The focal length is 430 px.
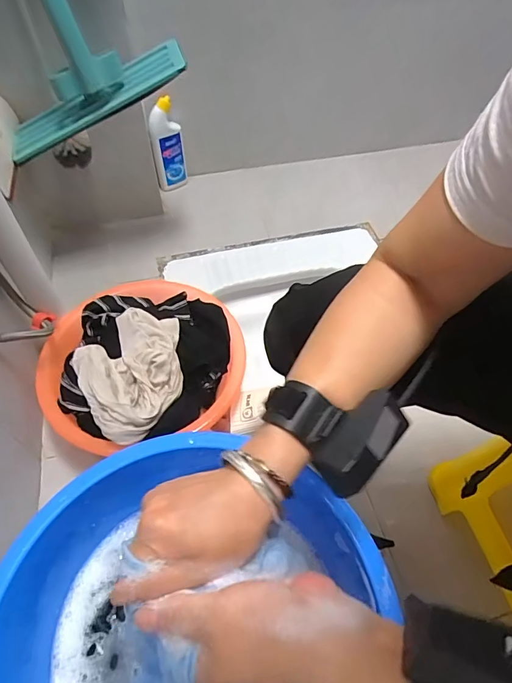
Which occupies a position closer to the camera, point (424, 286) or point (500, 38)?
point (424, 286)

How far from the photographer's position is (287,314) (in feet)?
1.492

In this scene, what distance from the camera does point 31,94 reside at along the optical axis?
83.9 cm

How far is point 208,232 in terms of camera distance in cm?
119.2

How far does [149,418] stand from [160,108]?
79.1cm

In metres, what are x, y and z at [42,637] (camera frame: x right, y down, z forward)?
(-0.241, 0.334, 0.482)

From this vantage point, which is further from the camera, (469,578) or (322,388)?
(469,578)

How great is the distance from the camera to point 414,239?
308 mm

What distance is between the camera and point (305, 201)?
130.1 centimetres

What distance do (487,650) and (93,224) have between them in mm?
1045

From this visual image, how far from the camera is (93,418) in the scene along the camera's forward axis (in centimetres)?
65.1

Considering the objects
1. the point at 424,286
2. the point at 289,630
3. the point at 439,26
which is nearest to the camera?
the point at 289,630

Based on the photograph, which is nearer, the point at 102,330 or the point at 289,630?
the point at 289,630

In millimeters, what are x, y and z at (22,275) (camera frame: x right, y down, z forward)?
(-386, -109, 705)

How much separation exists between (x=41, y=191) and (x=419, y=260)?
39.19 inches

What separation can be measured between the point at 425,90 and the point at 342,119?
0.252 m

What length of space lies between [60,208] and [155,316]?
1.889 ft

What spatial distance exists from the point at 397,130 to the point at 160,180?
27.25 inches

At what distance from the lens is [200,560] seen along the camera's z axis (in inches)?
9.72

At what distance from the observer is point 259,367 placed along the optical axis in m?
1.065

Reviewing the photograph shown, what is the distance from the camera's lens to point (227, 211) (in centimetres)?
119.3

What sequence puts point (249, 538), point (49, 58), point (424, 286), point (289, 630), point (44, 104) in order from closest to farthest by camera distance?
point (289, 630) < point (249, 538) < point (424, 286) < point (49, 58) < point (44, 104)

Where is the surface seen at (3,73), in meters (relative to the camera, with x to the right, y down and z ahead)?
(-0.467, -0.495, 0.788)
